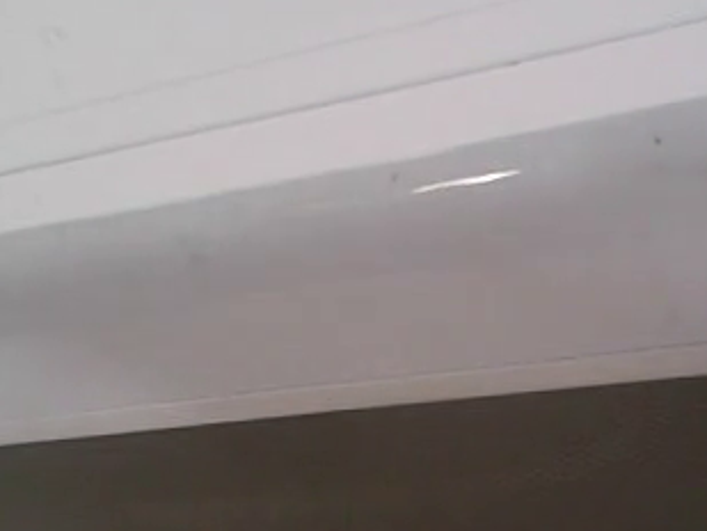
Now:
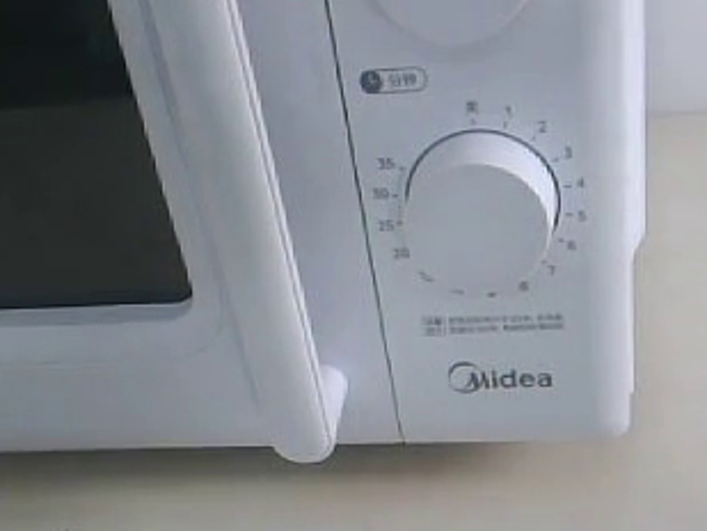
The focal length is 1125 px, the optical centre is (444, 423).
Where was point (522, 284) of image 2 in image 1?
out of view
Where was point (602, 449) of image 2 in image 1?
out of view
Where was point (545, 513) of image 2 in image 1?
out of view
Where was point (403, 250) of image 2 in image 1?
out of view
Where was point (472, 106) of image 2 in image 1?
out of view
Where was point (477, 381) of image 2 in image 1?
out of view
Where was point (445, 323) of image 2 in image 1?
out of view
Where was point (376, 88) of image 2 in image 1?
out of view
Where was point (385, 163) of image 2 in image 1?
out of view
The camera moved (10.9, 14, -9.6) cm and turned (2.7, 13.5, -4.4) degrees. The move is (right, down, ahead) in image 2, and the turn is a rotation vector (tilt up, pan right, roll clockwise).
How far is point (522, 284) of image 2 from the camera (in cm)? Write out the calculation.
Match in image 1: out of view, so can't triangulate
Depth ≈ 35.4 cm
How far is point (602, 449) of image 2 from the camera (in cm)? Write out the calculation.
Match in image 1: out of view, so can't triangulate
Depth ≈ 42.2 cm
